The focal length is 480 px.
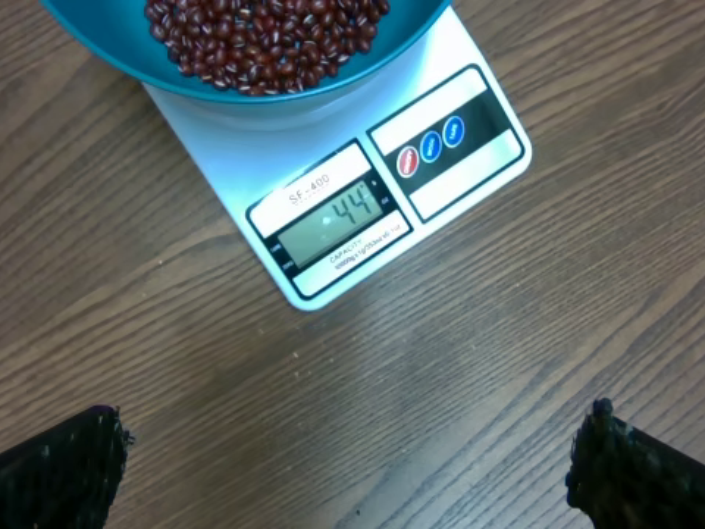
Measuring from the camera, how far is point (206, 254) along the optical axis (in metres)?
0.26

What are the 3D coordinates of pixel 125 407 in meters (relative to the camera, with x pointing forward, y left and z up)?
(0.256, 0.122, -0.077)

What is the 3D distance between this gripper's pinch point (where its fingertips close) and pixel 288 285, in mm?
154

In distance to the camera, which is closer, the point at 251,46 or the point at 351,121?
the point at 251,46

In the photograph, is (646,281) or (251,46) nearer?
(251,46)

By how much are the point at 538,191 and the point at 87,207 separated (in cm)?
24.8

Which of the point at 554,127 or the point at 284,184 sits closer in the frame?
the point at 284,184

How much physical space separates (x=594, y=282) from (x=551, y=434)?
0.09m

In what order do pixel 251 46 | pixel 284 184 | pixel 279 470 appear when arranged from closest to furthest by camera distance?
pixel 251 46 < pixel 284 184 < pixel 279 470

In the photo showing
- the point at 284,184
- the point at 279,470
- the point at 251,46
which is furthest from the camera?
the point at 279,470

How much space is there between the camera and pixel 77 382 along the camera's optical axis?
0.836 feet

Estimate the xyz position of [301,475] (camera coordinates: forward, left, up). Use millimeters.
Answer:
(261, 28, -116)

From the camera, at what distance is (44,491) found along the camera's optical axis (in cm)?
7.3

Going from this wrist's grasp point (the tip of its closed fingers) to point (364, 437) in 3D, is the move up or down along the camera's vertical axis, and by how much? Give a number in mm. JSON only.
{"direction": "down", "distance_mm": 61}

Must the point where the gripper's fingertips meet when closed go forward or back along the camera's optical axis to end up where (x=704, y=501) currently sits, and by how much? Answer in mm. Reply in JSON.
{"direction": "back", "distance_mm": 32}

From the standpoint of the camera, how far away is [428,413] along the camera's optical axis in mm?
265

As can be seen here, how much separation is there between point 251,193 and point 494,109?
13.2 centimetres

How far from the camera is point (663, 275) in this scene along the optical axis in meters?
0.27

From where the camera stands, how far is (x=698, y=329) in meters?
0.27

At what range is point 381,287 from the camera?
0.26 metres

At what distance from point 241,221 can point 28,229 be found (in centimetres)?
11.8

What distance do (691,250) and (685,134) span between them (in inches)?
2.67

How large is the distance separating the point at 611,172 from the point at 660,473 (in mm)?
239

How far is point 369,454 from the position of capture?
10.37 inches

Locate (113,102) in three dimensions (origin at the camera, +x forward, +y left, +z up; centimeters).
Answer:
(25.7, 12.8, 8.7)

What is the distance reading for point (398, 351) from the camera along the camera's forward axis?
10.40 inches

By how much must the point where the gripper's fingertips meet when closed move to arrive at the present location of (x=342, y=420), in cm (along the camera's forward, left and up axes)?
(16.7, 0.5, -5.2)
